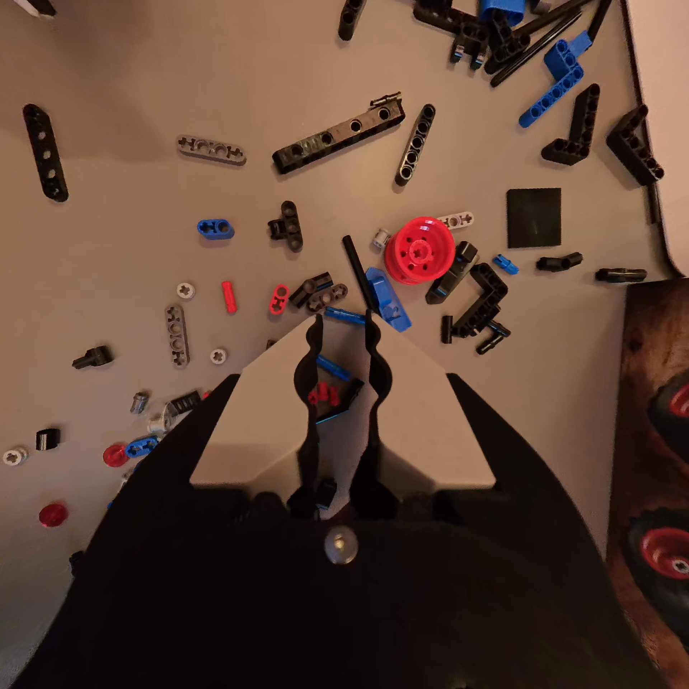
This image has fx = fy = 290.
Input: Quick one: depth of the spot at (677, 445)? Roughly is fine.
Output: 6 in
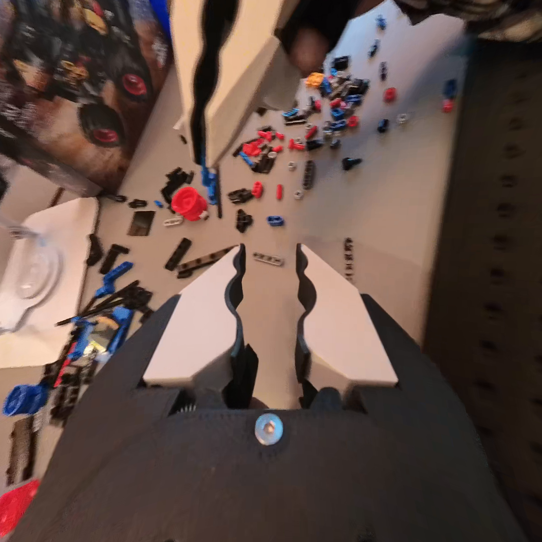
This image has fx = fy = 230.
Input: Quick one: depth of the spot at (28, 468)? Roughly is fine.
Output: 9 in
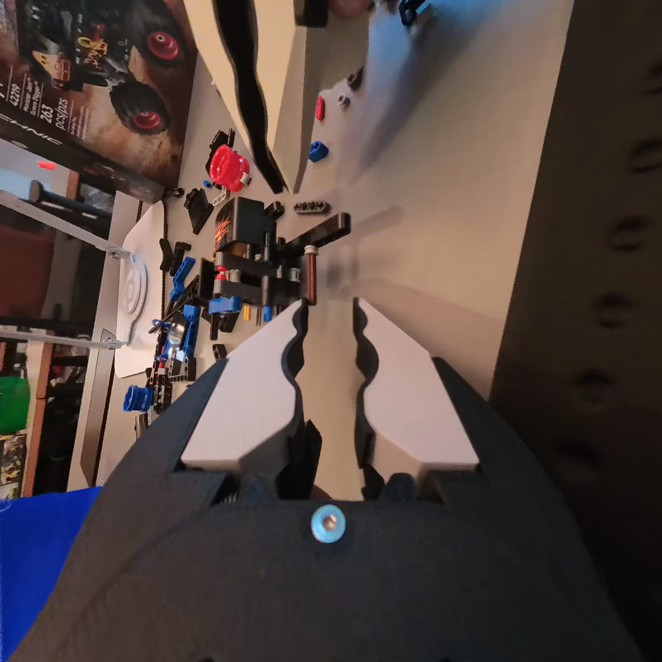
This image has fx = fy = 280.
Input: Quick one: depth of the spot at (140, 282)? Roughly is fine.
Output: 14 in
